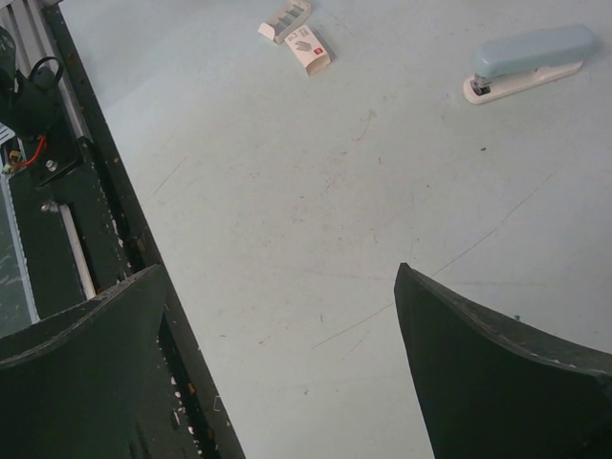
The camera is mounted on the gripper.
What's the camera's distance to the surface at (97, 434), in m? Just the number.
0.092
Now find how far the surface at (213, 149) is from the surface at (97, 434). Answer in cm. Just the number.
40.0
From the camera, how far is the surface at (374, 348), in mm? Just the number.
352
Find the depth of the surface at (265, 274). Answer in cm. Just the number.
39.6
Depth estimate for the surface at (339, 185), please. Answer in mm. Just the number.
413
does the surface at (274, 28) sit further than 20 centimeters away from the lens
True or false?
True
